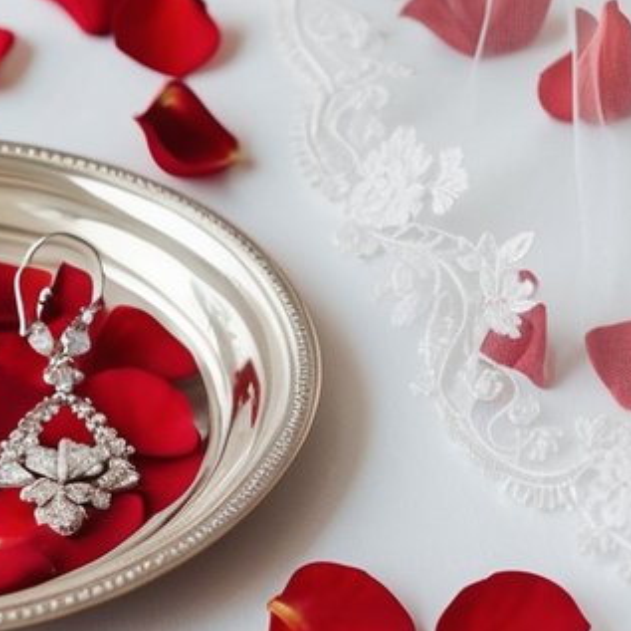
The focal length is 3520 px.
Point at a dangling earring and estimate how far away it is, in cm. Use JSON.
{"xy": [70, 458], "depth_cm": 67.4}
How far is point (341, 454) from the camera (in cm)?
68.4
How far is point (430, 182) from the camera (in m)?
0.734
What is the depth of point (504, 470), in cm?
67.9
